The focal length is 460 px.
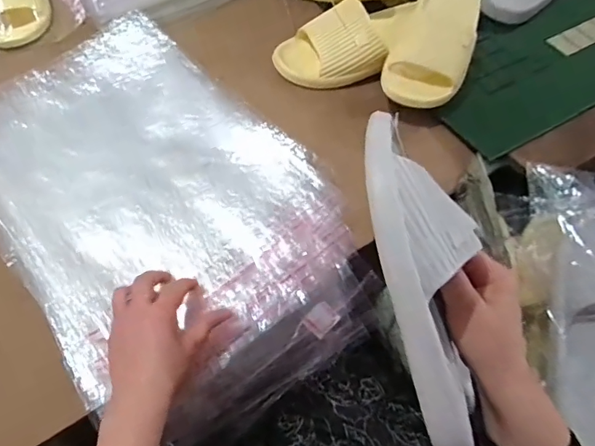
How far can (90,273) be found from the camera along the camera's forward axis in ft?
1.586

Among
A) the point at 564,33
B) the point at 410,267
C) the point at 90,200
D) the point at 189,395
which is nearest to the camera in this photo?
the point at 410,267

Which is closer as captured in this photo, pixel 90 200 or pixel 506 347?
pixel 506 347

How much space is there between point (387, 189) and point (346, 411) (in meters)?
0.339

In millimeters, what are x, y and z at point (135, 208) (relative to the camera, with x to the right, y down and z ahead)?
(-196, -18, 540)

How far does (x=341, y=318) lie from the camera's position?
1.727 ft

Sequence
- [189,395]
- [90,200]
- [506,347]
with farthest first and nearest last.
[90,200], [189,395], [506,347]

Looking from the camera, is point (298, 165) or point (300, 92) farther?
point (300, 92)

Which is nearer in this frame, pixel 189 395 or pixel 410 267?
pixel 410 267

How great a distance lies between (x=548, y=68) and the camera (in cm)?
80.6

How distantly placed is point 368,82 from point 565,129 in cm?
27.6

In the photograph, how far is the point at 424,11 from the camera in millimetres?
687

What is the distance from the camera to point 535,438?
0.401 metres

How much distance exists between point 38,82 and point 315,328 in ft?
1.635

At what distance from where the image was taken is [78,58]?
0.635m

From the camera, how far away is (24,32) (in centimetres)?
68.2

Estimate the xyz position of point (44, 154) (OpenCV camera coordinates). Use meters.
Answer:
(-0.319, -0.087, 0.551)

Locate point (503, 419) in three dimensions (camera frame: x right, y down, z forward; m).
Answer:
(0.168, 0.163, 0.409)

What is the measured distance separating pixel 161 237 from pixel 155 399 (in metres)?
0.201

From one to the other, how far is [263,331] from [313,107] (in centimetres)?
31.5

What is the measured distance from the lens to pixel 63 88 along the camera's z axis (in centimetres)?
60.4

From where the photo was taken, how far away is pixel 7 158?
1.751 feet
